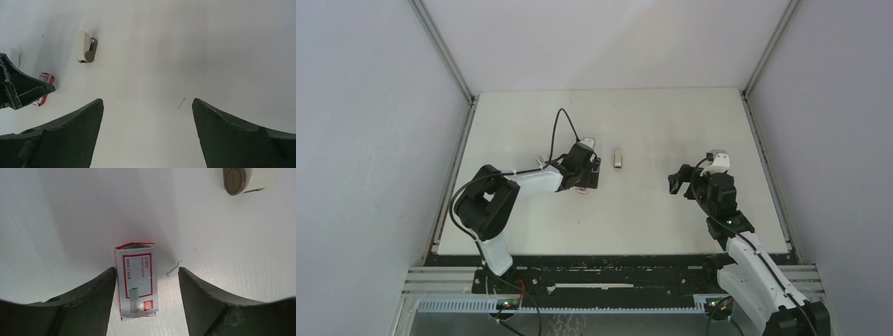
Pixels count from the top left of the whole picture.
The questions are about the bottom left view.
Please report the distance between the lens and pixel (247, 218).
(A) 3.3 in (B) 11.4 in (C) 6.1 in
C

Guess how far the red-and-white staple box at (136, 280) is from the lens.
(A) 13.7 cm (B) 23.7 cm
A

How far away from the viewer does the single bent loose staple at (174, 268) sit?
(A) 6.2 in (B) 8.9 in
A

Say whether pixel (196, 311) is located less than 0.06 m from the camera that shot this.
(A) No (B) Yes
A

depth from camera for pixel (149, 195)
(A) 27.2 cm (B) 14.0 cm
B

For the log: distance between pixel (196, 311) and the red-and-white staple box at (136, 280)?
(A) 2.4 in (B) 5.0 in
A

